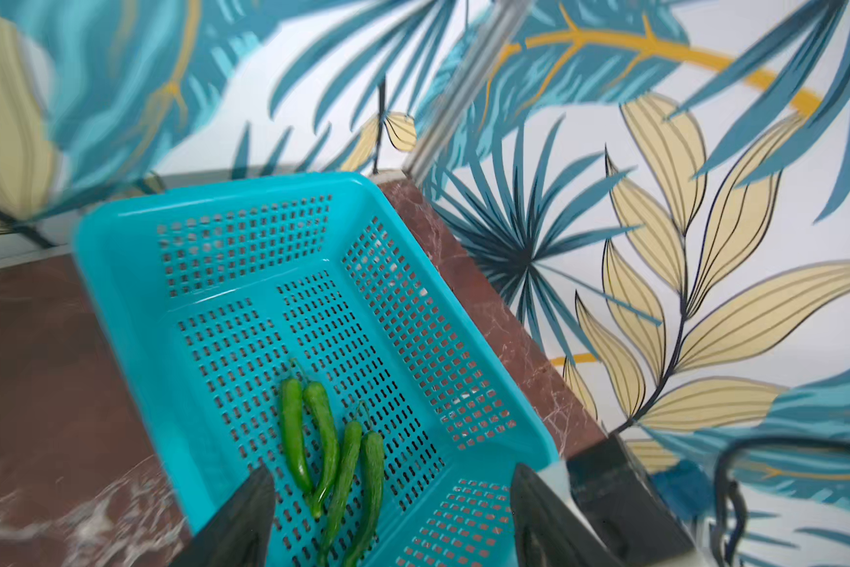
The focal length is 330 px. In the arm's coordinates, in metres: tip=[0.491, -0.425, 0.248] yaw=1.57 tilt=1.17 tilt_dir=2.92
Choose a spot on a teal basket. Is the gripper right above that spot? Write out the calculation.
Teal basket: pixel (240, 275)
Going straight down, the gripper lands at: (254, 529)
Offset right in the picture ~ -0.065 m
Offset up in the picture ~ 0.201 m
Picture right, in the arm's axes = (cos(yaw), sin(yaw)) = (cos(1.57), sin(1.57)) = (0.001, 1.000)
Picture up, in the arm's axes = (-sin(yaw), cos(yaw)) = (-1.000, 0.001)
Move = offset right * picture right + offset up * picture up = -0.065 * (0.001, 1.000) + 0.201 * (-1.000, 0.001) = (-0.201, -0.065) m
Goal = tip + move = (0.491, -0.425) + (-0.201, -0.065) = (0.290, -0.490) m
Distance to move = sqrt((-0.201)**2 + (-0.065)**2) = 0.211 m
Lined up (within 0.02 m)? 0.211 >= 0.02, so no
